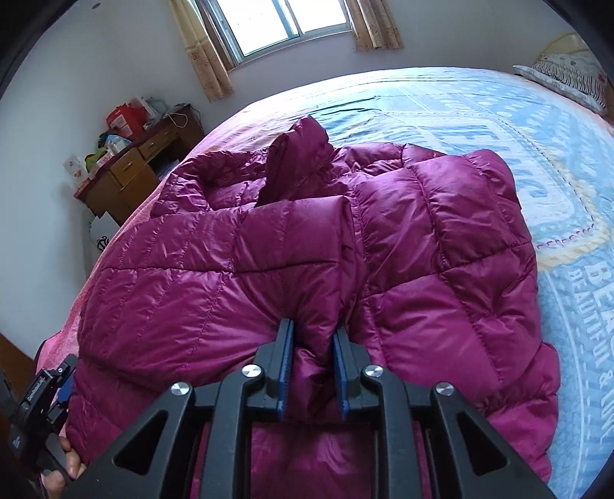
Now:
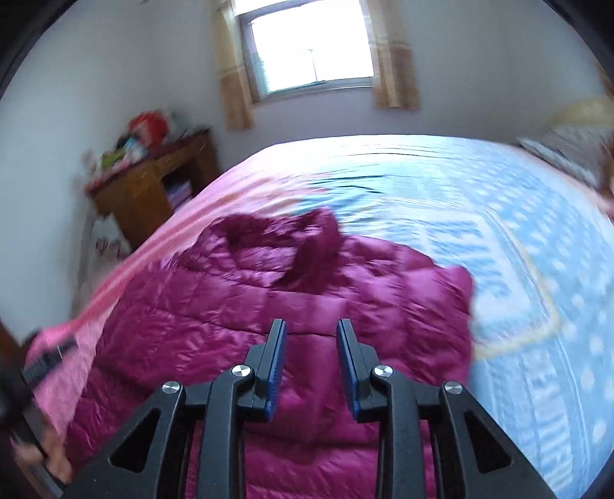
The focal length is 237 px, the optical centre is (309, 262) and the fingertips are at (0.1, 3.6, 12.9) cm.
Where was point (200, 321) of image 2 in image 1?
[162, 267]
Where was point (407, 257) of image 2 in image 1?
[415, 153]
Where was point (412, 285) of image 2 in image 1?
[430, 172]
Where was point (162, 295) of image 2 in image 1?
[126, 252]
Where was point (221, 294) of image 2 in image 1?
[185, 230]
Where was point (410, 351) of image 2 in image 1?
[448, 260]
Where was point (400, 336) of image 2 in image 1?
[429, 239]
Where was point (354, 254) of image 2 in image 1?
[349, 162]
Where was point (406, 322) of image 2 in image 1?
[434, 219]
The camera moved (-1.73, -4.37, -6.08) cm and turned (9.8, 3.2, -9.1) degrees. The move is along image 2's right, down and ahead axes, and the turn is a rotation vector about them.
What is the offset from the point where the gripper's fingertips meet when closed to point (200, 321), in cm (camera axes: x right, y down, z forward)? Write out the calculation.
Match in image 1: (162, 267)
Lens distortion: too large to triangulate
Depth by eye ≈ 21.1 cm
Right of the camera ≈ -10.7 cm
Down from the camera ≈ 5.8 cm
Offset = (right, down, depth) - fingertips = (-10.7, 5.8, 21.1) - (0.1, 3.6, 12.9) = (-10.8, 2.2, 8.2) cm
Would the fingertips close on that exact spot? no
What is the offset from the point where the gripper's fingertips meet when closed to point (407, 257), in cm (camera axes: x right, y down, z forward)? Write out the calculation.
Match in image 1: (415, 153)
Lens distortion: too large to triangulate
Depth by eye ≈ 26.6 cm
Right of the camera ≈ 11.7 cm
Down from the camera ≈ -0.6 cm
Offset = (right, down, depth) - fingertips = (11.7, -0.6, 26.6) - (0.1, 3.6, 12.9) = (11.6, -4.2, 13.7) cm
Would the fingertips close on that exact spot? no
